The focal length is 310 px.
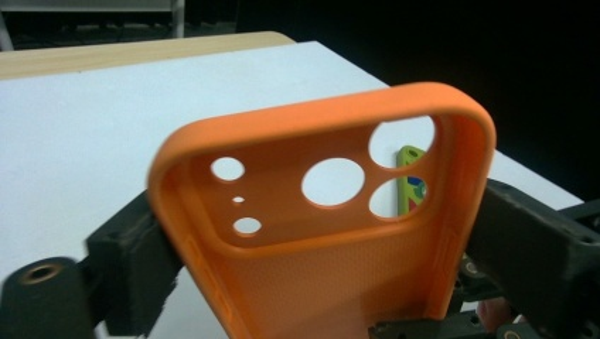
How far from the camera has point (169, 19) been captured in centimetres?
200.3

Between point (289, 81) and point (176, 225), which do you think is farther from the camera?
point (289, 81)

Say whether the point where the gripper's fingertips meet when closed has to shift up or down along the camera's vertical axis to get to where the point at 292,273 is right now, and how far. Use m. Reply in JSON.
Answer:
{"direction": "down", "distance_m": 0.023}

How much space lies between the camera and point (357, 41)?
4.032ft

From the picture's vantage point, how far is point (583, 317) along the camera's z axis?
0.062 meters

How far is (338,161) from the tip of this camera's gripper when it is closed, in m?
0.215

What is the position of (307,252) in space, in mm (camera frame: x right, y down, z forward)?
(2, 23, 87)

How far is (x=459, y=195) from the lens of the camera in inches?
3.04

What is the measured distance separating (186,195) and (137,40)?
6.880 ft

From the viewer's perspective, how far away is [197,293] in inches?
7.53

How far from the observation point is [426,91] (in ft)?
0.205

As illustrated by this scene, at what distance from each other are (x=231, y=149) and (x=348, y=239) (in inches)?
1.70

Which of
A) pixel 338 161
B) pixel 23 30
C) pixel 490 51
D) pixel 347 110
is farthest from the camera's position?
pixel 23 30

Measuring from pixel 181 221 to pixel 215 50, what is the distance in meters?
0.476

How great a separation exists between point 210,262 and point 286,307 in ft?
0.101

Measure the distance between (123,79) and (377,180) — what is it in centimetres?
34.3

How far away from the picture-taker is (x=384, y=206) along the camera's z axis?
294 millimetres

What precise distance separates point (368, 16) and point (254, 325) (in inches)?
49.80

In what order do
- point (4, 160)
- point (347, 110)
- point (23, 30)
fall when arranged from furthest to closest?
point (23, 30) → point (4, 160) → point (347, 110)

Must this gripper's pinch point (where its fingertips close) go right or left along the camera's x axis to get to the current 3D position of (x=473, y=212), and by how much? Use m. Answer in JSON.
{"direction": "right", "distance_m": 0.034}

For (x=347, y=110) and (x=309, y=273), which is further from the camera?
(x=309, y=273)

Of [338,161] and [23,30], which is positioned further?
[23,30]

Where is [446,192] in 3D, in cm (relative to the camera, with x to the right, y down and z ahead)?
(3.8, 0.6, 8.0)

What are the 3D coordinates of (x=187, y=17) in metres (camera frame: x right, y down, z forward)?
(-0.772, -1.046, 2.095)

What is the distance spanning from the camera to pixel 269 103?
37.2cm

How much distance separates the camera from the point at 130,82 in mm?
328

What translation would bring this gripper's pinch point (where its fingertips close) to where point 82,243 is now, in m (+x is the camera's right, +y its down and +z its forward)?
(-0.148, 0.040, 0.080)
